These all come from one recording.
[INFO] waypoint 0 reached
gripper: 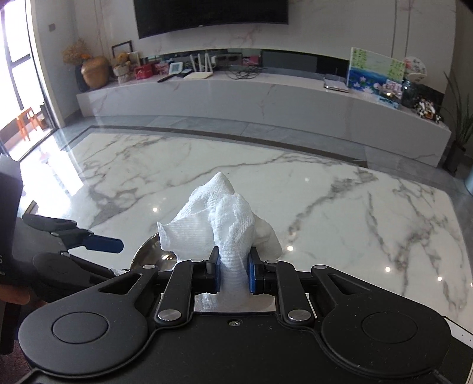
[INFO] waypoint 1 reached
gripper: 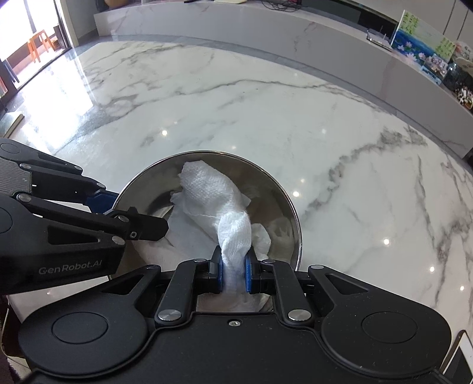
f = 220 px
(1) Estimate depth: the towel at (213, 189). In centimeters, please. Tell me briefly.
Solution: 14 centimeters, roughly.
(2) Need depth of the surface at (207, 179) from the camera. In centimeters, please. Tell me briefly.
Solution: Somewhere near 14 centimeters.
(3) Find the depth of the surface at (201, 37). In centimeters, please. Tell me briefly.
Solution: Maybe 126 centimeters.
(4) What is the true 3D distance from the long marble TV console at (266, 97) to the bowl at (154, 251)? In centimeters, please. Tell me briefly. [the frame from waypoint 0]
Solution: Estimated: 130 centimeters.
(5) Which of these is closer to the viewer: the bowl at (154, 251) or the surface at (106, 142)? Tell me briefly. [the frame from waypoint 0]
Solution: The bowl at (154, 251) is closer.
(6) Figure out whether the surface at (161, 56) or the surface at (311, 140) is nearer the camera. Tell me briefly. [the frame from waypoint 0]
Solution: Pretty sure it's the surface at (311, 140).
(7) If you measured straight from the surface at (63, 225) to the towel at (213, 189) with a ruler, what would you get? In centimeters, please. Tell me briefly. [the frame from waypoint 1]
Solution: Best guess: 9 centimeters.
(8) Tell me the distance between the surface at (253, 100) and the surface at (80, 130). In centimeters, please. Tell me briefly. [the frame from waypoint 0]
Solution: I get 174 centimeters.
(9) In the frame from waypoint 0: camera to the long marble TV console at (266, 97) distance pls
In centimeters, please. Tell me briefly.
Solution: Depth: 130 centimeters.
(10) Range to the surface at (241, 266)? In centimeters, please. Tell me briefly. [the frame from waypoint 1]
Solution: About 12 centimeters from the camera.
